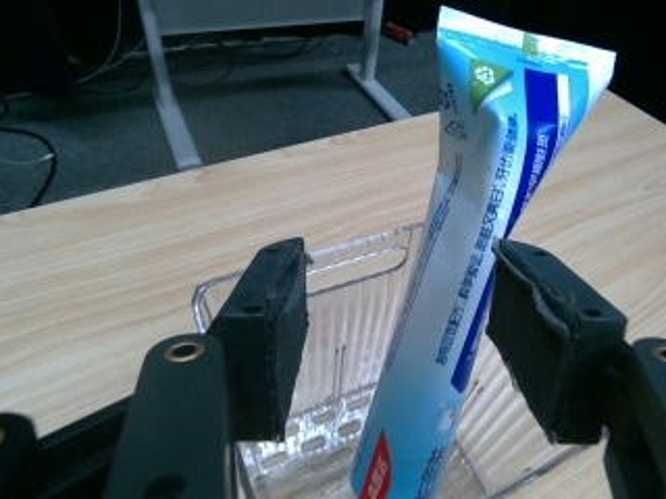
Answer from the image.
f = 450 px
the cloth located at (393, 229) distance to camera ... can't see any cloth
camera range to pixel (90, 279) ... 11.3 inches
